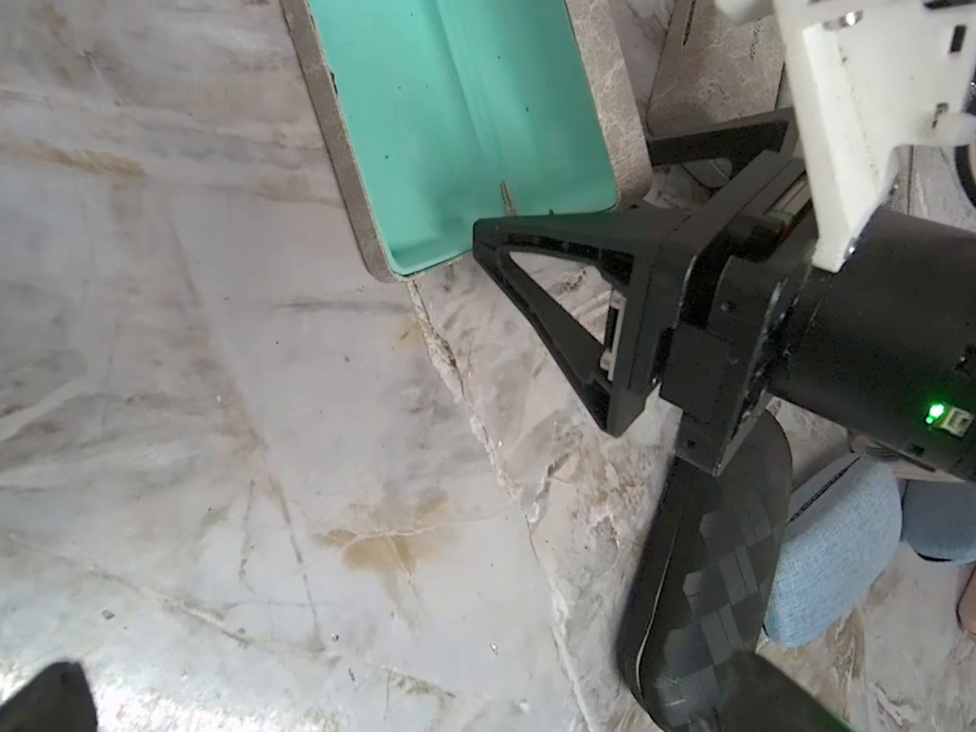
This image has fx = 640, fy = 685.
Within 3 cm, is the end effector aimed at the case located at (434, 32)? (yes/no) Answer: No.
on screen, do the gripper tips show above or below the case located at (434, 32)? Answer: Below.
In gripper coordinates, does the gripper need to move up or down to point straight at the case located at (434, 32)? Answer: Up.
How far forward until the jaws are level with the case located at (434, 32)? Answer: 223 mm.
